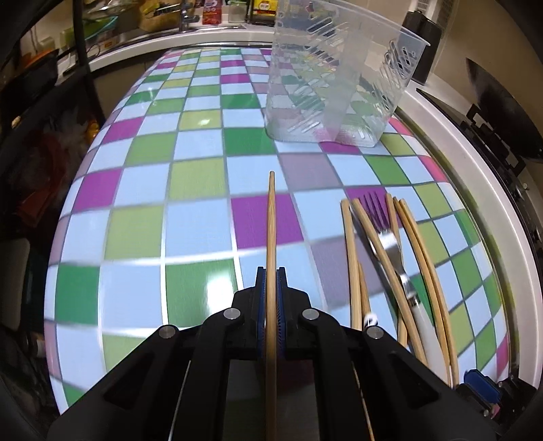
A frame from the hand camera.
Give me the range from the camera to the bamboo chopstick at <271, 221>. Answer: 14.9 cm
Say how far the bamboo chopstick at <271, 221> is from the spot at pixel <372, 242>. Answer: 7.6 cm
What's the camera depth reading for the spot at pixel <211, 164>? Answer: 17.6 cm
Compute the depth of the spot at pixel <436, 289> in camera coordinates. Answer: 13.2 cm
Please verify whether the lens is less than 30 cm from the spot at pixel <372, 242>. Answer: yes
